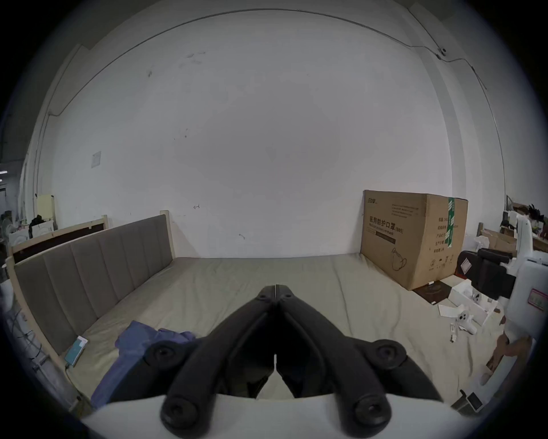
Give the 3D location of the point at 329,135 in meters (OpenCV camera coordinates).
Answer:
(0.404, -0.619, 1.046)

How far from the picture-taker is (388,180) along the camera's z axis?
1.108 meters

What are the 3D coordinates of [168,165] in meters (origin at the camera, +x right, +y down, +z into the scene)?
(-0.819, -0.429, 1.045)

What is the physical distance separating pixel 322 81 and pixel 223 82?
31.12 inches

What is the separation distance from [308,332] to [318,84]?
4.846ft

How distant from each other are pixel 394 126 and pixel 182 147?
1.778m

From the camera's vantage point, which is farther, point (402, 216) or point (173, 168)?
point (173, 168)

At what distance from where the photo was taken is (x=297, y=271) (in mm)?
953

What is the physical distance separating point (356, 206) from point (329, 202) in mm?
227

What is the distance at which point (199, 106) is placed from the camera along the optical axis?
97.2cm

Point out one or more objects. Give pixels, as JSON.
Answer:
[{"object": "grey padded headboard", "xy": [89, 267]}, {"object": "shirt", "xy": [134, 341]}, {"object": "phone", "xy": [76, 350]}]

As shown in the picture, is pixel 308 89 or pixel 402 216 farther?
pixel 308 89

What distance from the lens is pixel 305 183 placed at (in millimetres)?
1107

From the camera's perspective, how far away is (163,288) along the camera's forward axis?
0.701 meters

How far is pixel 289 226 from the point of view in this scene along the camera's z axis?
1.155 m

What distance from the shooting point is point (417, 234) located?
59.8 cm

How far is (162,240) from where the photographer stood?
98.7 cm
